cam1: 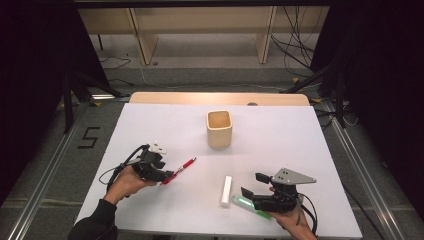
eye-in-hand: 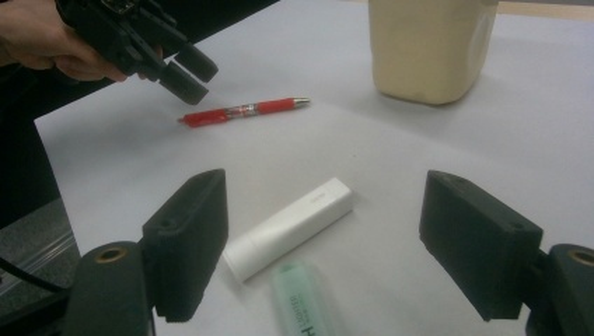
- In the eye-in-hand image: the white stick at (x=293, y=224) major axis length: 8.9 cm.
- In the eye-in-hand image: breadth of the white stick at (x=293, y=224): 2.4 cm.
